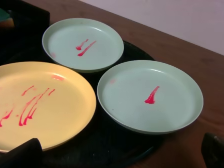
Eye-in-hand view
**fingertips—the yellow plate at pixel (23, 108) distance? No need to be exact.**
roughly 21 cm

